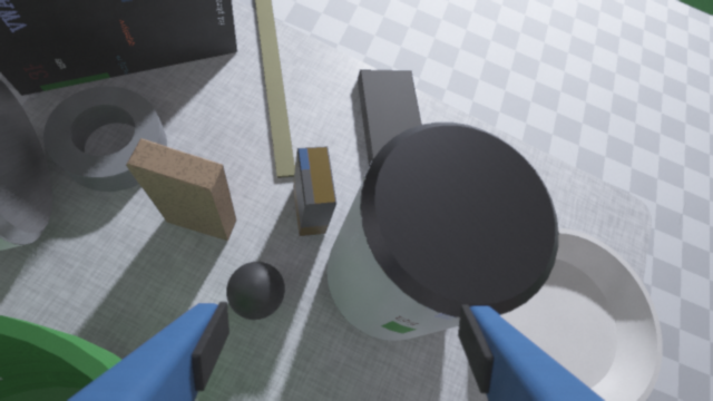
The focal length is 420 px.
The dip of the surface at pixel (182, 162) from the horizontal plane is 0°.
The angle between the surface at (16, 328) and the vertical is 89°.
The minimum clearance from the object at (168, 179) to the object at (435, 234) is 5.6 centimetres.
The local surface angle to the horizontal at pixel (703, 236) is 0°.
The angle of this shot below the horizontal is 66°.
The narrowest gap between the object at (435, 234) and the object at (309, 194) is 0.7 centimetres.
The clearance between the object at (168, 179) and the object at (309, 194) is 3.4 centimetres.
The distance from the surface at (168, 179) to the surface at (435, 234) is 10.9 centimetres.
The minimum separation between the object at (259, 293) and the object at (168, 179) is 2.0 centimetres.
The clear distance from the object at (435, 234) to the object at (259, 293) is 2.4 centimetres.
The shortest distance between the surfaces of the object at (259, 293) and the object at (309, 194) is 2.5 centimetres.
